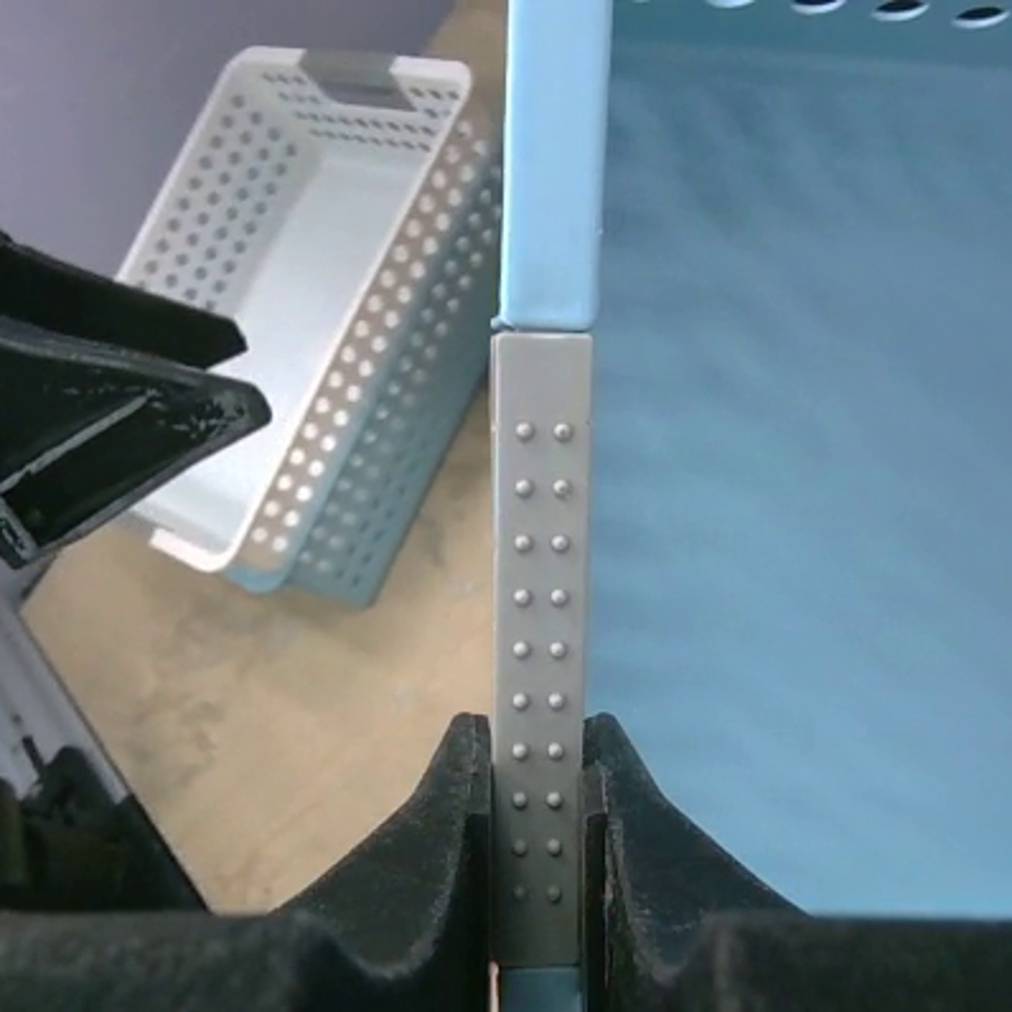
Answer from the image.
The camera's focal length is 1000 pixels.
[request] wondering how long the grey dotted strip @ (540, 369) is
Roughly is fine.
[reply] The estimated length of the grey dotted strip @ (540, 369) is 3 inches.
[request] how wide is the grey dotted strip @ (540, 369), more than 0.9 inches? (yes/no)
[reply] No.
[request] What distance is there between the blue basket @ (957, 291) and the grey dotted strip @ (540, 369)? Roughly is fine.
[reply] Taking depth into account, the blue basket @ (957, 291) and the grey dotted strip @ (540, 369) are 6 inches apart.
